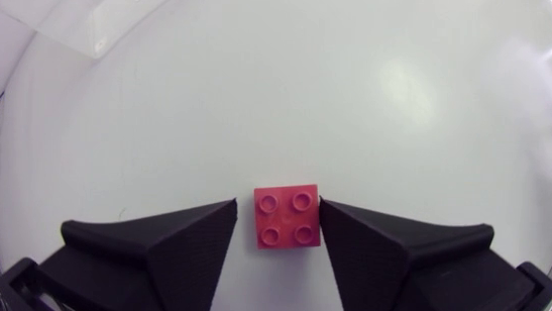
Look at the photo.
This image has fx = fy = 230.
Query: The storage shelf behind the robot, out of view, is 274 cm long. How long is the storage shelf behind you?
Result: 274 cm long
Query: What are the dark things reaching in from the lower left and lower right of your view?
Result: They are the two black fingers of the gripper.
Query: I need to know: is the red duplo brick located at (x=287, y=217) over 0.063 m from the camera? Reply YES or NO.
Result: YES.
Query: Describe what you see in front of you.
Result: I'm looking at a smooth, pale surface with a red toy brick on it, positioned between my two black gripper fingers. Something clear or whitish lies near the upper left edge, and a bright reflection shows on the surface toward the upper right.
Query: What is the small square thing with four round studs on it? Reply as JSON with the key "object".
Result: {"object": "toy building brick"}
